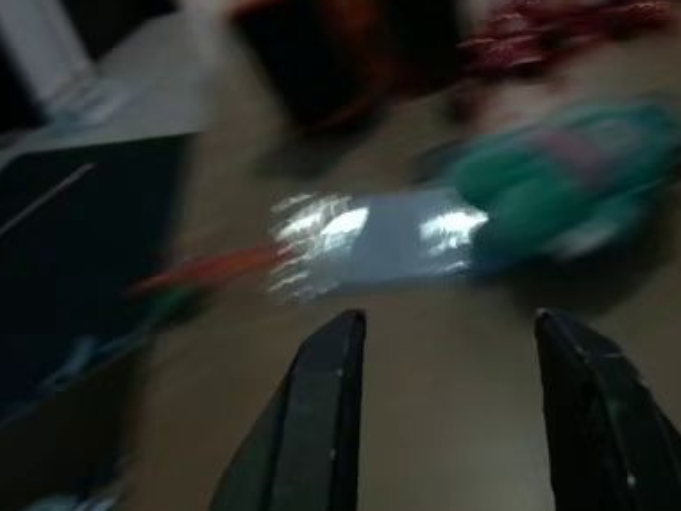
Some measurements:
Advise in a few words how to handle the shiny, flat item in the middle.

Grip it gently by its edges.

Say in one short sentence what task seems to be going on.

A two-fingered gripper seems to be reaching toward items on a cluttered tabletop.

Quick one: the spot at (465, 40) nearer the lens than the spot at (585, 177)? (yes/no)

No

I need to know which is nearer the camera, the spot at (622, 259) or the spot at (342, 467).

The spot at (342, 467)

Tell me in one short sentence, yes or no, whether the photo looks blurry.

Yes, the objects on the surface look blurred.

